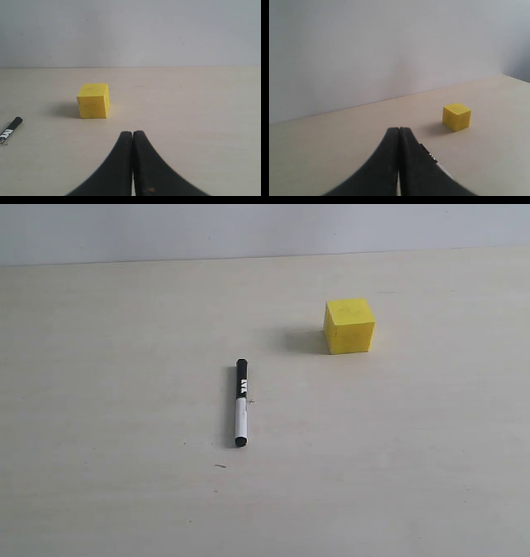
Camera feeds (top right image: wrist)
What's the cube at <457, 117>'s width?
8.5 cm
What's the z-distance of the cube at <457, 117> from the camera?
60.2 cm
